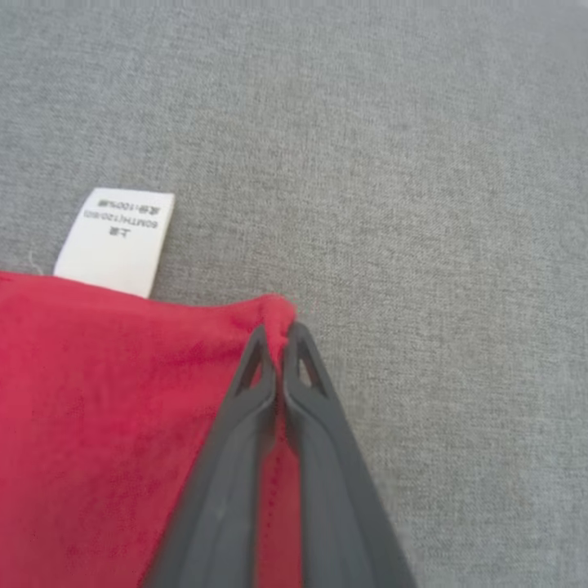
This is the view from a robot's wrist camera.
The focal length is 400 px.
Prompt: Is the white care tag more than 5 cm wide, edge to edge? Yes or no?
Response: no

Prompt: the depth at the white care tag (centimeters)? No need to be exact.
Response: 12

